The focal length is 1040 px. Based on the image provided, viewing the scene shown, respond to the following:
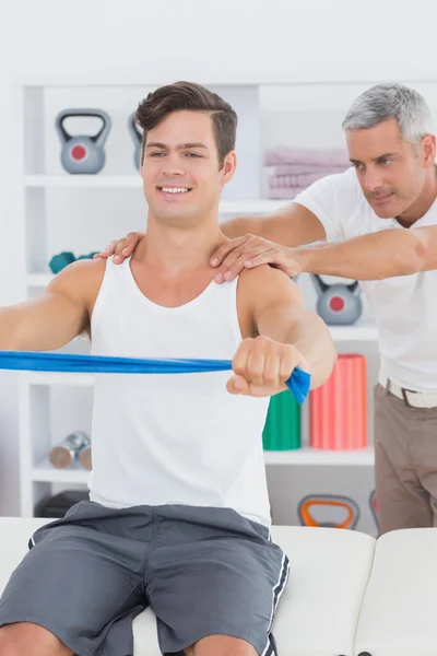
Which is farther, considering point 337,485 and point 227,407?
point 337,485

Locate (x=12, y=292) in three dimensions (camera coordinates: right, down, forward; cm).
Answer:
(-84, -14, 424)

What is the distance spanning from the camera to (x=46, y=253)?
13.4 ft

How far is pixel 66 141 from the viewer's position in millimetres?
3809

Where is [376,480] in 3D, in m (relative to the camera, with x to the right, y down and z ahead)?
(0.43, 0.42, 2.87)

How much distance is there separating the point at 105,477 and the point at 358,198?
3.71 ft

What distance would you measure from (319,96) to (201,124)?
2074 millimetres

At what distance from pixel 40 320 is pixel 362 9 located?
7.97ft

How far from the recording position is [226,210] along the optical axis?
12.1 ft

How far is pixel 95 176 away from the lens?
3.78m

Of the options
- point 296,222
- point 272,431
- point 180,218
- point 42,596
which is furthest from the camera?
point 272,431

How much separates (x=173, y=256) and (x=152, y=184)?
15 cm

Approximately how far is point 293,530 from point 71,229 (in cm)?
213

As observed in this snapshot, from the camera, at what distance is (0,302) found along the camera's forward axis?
14.0 ft

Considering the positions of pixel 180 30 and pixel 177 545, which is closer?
pixel 177 545

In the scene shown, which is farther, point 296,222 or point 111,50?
point 111,50

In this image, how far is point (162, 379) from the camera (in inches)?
79.0

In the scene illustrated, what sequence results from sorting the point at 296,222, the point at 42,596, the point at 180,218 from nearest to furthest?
the point at 42,596, the point at 180,218, the point at 296,222

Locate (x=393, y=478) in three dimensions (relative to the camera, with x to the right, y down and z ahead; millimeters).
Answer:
(474, 406, 2820)

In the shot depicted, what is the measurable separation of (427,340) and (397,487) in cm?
43

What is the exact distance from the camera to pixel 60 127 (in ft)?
12.4

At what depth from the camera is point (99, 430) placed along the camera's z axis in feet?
6.65

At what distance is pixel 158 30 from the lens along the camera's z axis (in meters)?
4.09
